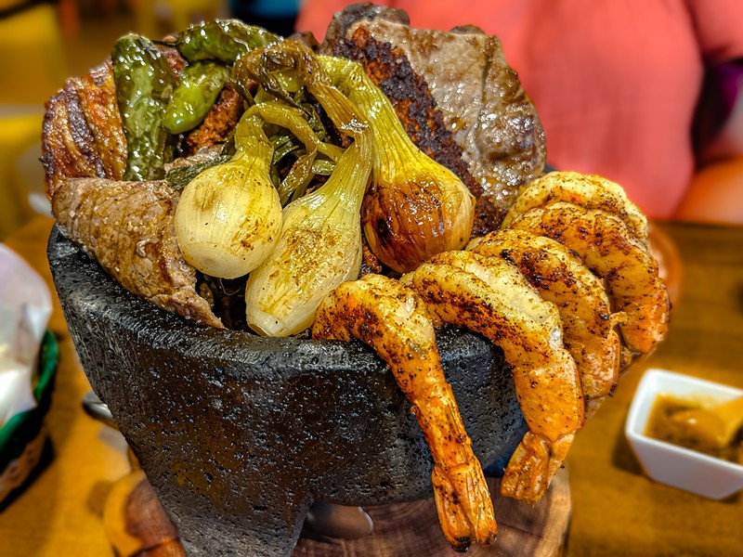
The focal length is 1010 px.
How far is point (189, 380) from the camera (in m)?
0.36
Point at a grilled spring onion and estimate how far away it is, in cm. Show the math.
Position in the image: (314, 213)
Edges: (303, 330), (314, 57)
Apparent size = √((314 − 303)² + (330 − 57)²) = 273 px
Physical size ≈ 10.4 cm
Distance = focal length × physical size / apparent size = 1010 × 10.4 / 273 = 38.5 cm
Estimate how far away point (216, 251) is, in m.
0.36
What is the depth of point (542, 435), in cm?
37.2
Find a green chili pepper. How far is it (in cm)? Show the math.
Position in the image: (143, 105)
Edges: (136, 34), (149, 179)
Apparent size = √((149 − 136)² + (179 − 34)²) = 146 px
Physical size ≈ 6.1 cm
Distance = focal length × physical size / apparent size = 1010 × 6.1 / 146 = 42.2 cm
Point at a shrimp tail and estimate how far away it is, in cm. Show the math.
Position in the image: (534, 466)
Edges: (508, 496), (570, 433)
Apparent size = √((570 − 508)² + (496 − 433)²) = 88 px
Physical size ≈ 3.3 cm
Distance = focal length × physical size / apparent size = 1010 × 3.3 / 88 = 37.9 cm
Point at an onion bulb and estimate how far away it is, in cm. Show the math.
Position in the image: (404, 184)
Edges: (348, 61), (434, 254)
Apparent size = √((434 − 348)² + (254 − 61)²) = 211 px
Physical size ≈ 8.3 cm
Distance = focal length × physical size / apparent size = 1010 × 8.3 / 211 = 39.7 cm
